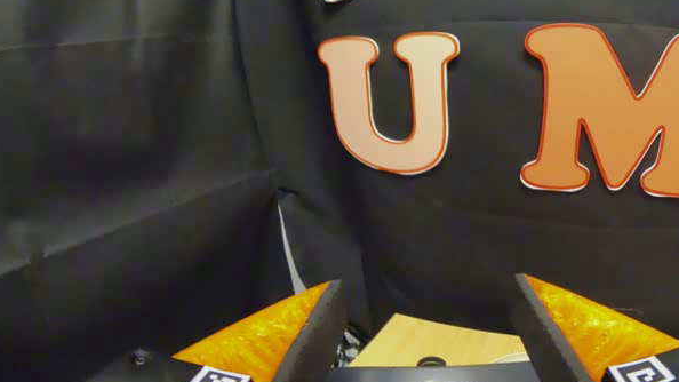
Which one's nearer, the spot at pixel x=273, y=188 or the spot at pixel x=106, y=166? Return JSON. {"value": "spot at pixel x=106, y=166"}
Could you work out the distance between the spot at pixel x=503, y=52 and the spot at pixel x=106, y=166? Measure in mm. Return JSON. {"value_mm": 782}
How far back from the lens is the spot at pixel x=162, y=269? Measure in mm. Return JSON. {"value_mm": 738}
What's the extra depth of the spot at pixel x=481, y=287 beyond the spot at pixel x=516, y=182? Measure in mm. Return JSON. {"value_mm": 124}
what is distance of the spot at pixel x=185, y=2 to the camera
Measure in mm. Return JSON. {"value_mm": 727}
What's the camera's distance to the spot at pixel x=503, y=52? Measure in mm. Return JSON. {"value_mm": 523}
